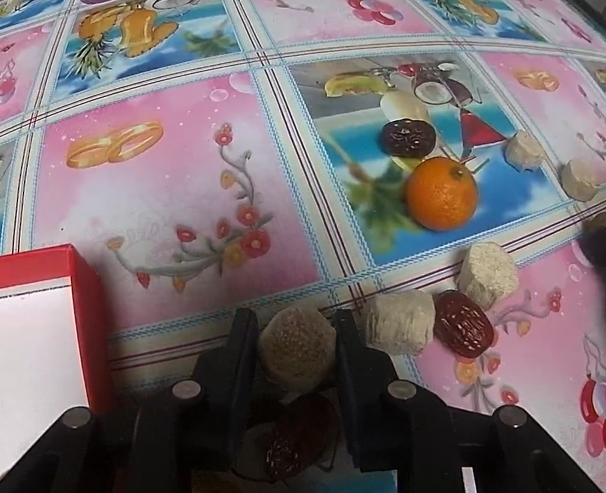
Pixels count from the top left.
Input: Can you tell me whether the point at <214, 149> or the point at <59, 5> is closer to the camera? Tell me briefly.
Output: Looks like the point at <214, 149>.
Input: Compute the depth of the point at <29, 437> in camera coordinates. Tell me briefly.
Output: 9.7 cm or so.
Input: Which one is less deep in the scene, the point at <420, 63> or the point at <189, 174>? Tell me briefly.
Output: Looks like the point at <189, 174>.
